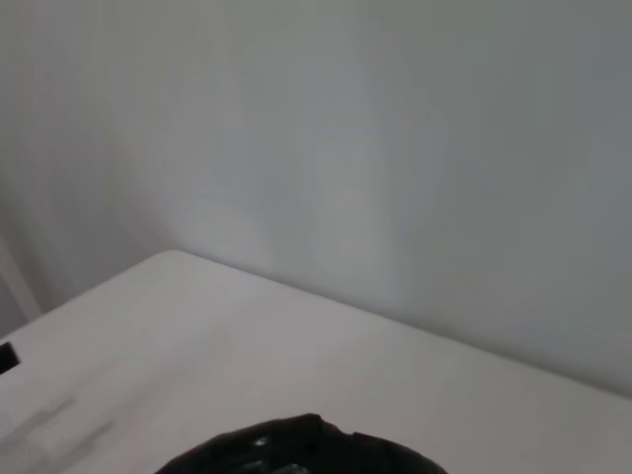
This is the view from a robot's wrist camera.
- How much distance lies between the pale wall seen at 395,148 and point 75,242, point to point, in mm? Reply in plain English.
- The real-world distance between the pale wall seen at 395,148 and point 75,242 is approximately 857mm.
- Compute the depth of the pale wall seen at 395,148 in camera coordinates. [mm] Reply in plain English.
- From the viewpoint of this photo, the pale wall seen at 395,148 is 471mm away.
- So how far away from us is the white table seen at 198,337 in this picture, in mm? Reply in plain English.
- The range from the camera to the white table seen at 198,337 is 617mm.
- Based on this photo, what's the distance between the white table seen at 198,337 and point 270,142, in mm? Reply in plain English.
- The actual distance between the white table seen at 198,337 and point 270,142 is close to 213mm.
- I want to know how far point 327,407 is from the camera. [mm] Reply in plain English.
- The distance between the camera and point 327,407 comes out to 481mm.
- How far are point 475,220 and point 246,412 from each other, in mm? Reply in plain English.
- From point 475,220 to point 246,412 it is 242mm.
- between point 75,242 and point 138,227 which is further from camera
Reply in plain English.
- Looking at point 75,242 and point 138,227, the one further back is point 75,242.
